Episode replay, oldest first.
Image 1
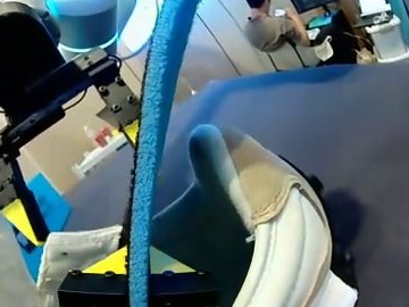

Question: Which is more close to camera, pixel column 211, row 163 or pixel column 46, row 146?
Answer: pixel column 211, row 163

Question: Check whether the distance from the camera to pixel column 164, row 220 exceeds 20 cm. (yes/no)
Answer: no

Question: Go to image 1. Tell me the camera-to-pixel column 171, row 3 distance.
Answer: 5.3 cm

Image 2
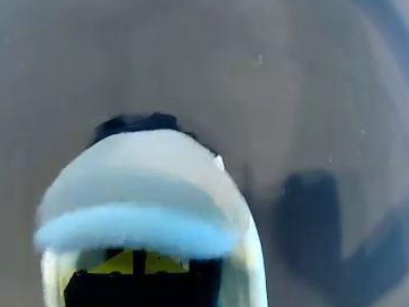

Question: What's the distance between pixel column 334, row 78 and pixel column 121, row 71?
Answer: 18.2 cm

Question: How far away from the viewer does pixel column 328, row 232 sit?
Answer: 17.7 cm

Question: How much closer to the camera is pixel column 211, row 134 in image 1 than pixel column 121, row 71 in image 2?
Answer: 5.9 cm

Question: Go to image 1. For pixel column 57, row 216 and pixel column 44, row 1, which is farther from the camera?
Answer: pixel column 57, row 216

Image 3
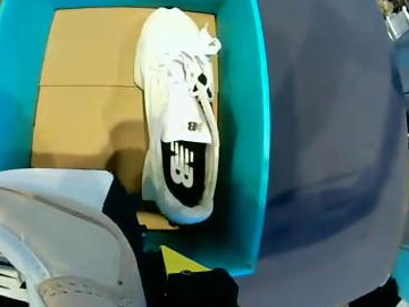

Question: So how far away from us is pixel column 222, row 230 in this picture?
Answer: 31.7 cm

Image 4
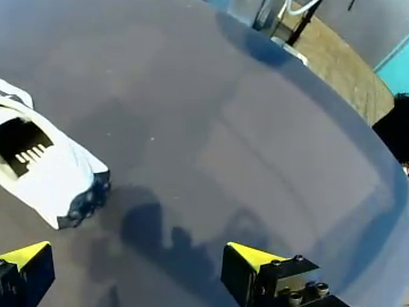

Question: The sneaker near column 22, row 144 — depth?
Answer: 20.3 cm

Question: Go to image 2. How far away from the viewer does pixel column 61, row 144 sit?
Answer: 14.6 cm

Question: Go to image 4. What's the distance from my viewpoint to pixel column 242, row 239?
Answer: 27.2 cm

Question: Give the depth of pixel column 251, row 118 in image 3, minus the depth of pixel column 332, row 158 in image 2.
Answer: 8.1 cm

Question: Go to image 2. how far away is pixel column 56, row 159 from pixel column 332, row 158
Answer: 21.4 cm

